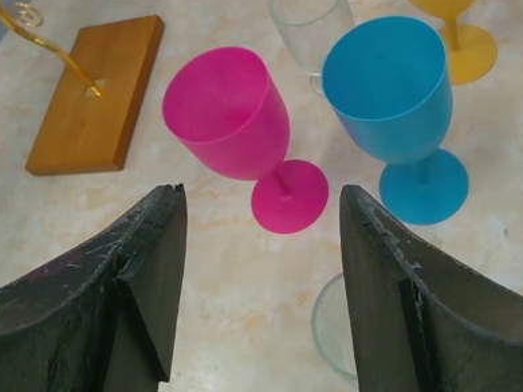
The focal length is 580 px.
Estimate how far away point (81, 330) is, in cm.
6.8
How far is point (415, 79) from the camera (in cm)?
42.1
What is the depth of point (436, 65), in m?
0.38
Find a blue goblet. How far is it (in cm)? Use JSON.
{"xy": [385, 85], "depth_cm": 42.4}
